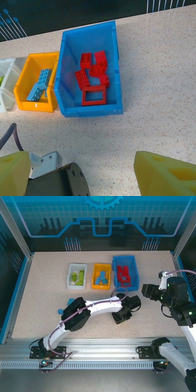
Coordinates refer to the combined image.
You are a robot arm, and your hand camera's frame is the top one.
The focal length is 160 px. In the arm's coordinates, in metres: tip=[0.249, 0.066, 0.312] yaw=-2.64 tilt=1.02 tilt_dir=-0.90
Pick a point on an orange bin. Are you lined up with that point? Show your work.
Orange bin: at (36, 107)
Spot straight below the gripper: (121, 184)
Gap right in the picture ≈ -0.212 m
Gap up in the picture ≈ 0.203 m
Picture right, in the arm's axes = (cos(yaw), sin(yaw)) = (cos(-2.64), sin(-2.64)) = (-0.877, -0.481)
Picture up, in the arm's axes = (-sin(yaw), cos(yaw)) = (0.481, -0.877)
Move = gap right · picture right + gap up · picture up = -0.212 · (-0.877, -0.481) + 0.203 · (0.481, -0.877) = (0.284, -0.076) m
New position = tip + move = (0.249, 0.066) + (0.284, -0.076) = (0.533, -0.010) m
Distance to move = √(0.284² + (-0.076)²) = 0.294 m
Lined up (within 0.02 m)? 0.294 ≥ 0.02, so no
